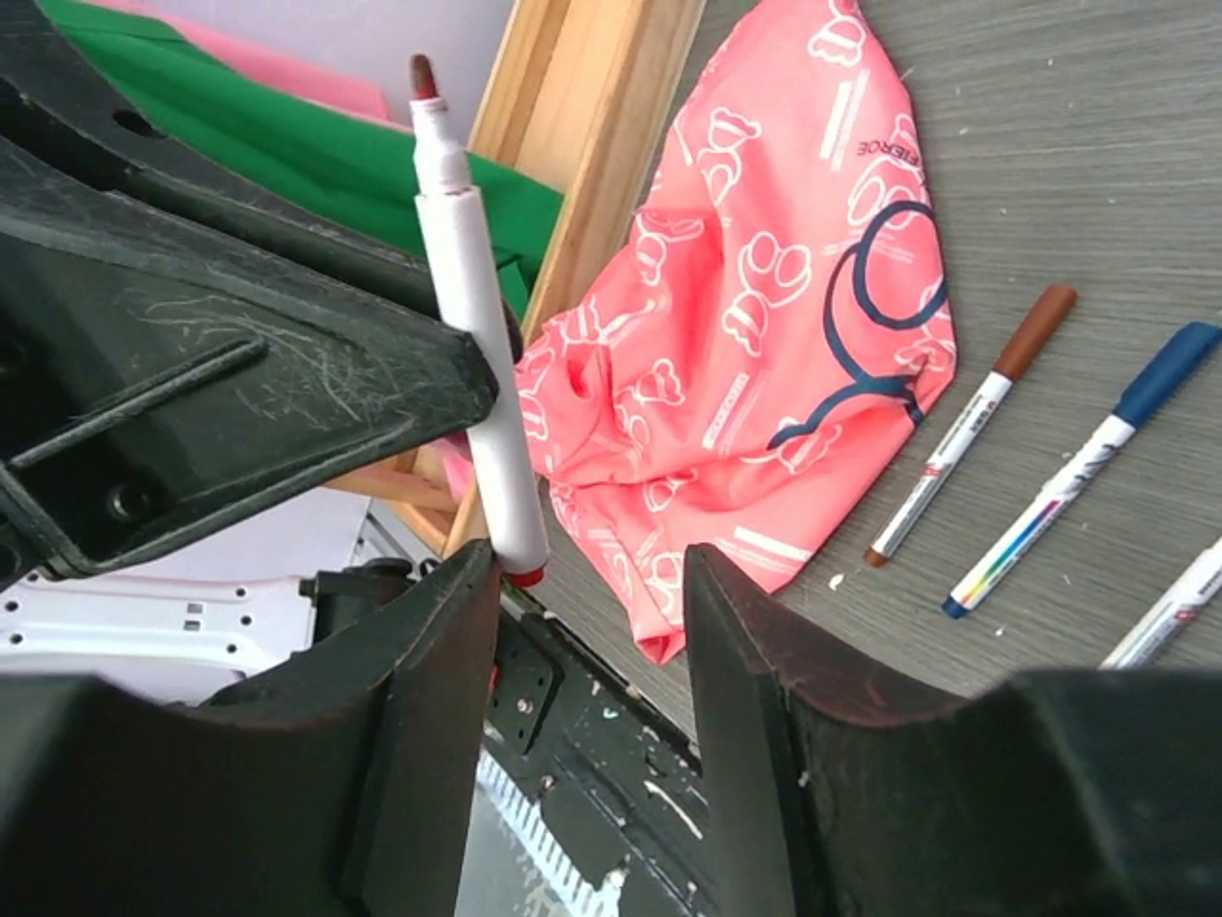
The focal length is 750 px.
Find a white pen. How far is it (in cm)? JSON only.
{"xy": [447, 201], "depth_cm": 10.2}
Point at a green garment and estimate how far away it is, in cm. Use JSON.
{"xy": [340, 167], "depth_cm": 56.1}
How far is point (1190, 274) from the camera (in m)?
0.28
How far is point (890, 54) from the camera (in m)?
0.41
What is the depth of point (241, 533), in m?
0.77
